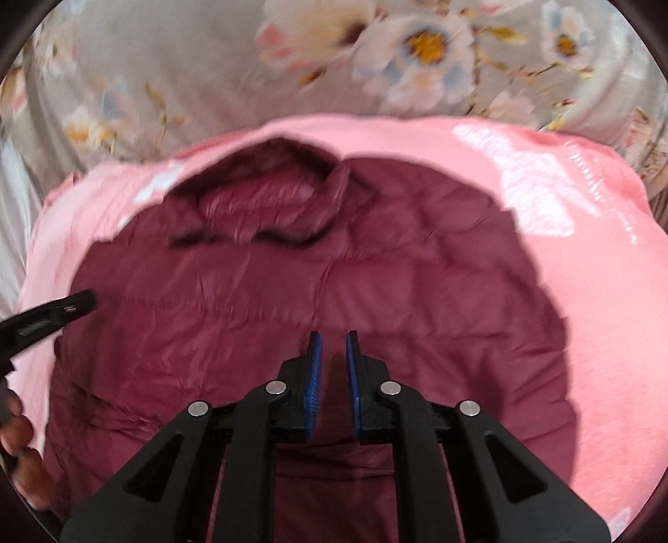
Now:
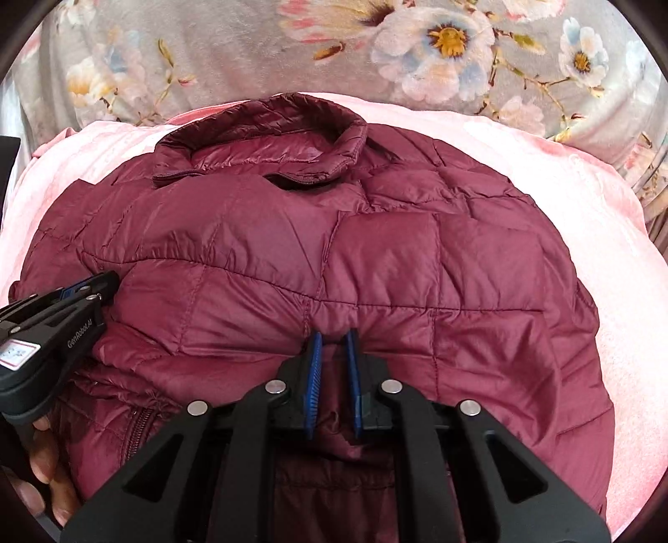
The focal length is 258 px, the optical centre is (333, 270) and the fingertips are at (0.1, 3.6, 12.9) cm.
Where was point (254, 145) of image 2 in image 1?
[252, 188]
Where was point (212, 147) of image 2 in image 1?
[216, 190]
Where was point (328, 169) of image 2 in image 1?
[315, 223]
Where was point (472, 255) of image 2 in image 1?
[443, 291]
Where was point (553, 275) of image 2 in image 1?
[518, 301]
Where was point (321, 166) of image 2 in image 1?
[308, 221]
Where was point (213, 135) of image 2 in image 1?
[214, 182]
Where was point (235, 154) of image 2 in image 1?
[236, 201]
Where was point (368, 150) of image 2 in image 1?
[354, 186]
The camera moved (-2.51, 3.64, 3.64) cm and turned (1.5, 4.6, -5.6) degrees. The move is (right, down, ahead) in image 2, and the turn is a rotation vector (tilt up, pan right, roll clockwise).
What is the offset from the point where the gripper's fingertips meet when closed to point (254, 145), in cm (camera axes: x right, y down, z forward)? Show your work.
Same point in image 1: (252, 188)
Lens distortion: too large to triangulate
Estimated depth ~ 25.4 cm
Right of the camera ~ -8.9 cm
Down from the camera ~ -14.0 cm
Offset = (right, down, depth) - fingertips = (-8.9, -14.0, 25.4) - (0.1, 3.6, 12.9) = (-9.0, -17.6, 12.5) cm
Between the fingers? no
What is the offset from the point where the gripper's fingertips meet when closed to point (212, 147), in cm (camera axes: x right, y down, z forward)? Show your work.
Same point in image 1: (216, 190)
Lens distortion: too large to triangulate
Estimated depth ~ 25.6 cm
Right of the camera ~ -14.4 cm
Down from the camera ~ -14.7 cm
Offset = (right, down, depth) - fingertips = (-14.4, -14.7, 25.6) - (0.1, 3.6, 12.9) = (-14.5, -18.3, 12.7) cm
Between the fingers? no
